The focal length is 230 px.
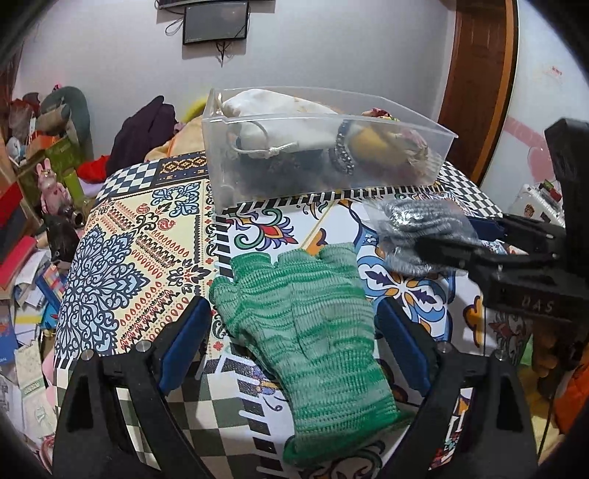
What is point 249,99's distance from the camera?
17.8 cm

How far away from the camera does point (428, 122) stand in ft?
0.725

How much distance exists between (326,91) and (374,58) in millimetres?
1707

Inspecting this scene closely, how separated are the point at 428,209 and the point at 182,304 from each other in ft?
0.602

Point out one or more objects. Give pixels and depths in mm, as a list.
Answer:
- green knit glove [305, 331]: 87 mm

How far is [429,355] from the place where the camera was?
6.3 centimetres

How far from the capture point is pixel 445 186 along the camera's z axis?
248 millimetres

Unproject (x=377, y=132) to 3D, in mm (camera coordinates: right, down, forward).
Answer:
(68, -87, 164)

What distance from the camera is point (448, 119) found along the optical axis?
163.2 cm

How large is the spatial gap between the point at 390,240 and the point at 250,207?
0.113 metres

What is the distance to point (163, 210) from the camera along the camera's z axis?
17.5 cm

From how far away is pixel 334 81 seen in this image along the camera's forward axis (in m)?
1.388

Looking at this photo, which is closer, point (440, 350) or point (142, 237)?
point (440, 350)

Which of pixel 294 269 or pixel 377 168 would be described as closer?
pixel 294 269

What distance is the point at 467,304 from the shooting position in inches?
4.88

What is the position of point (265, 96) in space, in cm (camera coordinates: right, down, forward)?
(-2.9, -13.7, 18.8)

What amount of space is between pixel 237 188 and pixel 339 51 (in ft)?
5.670
